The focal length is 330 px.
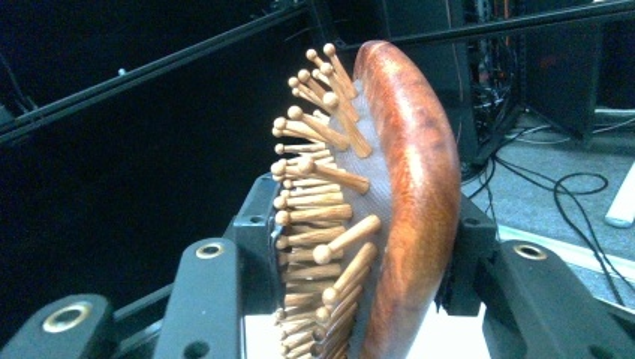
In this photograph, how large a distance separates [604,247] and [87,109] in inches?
65.26

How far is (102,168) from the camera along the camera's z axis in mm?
945

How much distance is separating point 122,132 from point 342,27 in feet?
3.285

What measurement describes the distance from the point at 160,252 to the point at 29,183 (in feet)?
1.340

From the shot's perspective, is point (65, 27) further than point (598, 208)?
No

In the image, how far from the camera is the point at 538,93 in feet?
5.415

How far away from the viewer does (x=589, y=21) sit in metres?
0.735

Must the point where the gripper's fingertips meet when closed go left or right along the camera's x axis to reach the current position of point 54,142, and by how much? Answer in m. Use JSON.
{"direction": "left", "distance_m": 0.704}

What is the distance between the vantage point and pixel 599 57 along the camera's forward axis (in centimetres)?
124.1

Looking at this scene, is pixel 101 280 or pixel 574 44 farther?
pixel 574 44

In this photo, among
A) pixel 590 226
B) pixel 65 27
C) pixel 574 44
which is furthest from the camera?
pixel 574 44

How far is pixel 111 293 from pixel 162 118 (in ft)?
1.881

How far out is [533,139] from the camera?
1.683 m

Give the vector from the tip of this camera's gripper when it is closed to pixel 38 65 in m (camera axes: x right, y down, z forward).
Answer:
(-0.715, -0.296, 0.707)

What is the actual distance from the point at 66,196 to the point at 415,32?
1.347 meters

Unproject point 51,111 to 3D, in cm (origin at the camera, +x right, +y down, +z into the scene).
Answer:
(-68.0, -17.4, 82.8)

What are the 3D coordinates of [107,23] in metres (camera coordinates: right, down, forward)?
(-0.584, -0.435, 0.900)

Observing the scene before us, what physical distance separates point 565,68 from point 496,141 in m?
0.419

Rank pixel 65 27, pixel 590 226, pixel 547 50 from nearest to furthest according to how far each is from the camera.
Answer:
pixel 65 27 < pixel 590 226 < pixel 547 50

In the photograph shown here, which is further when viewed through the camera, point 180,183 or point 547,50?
point 547,50

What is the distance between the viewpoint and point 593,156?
1450mm

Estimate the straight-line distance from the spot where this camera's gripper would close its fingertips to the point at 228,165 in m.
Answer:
1.133

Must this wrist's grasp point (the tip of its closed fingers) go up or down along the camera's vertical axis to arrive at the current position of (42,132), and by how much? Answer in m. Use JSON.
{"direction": "up", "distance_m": 0.127}

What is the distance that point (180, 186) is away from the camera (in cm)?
109.9

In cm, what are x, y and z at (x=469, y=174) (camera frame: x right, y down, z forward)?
(74.5, -2.3, 158.6)

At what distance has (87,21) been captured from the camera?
872mm

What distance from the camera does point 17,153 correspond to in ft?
2.678
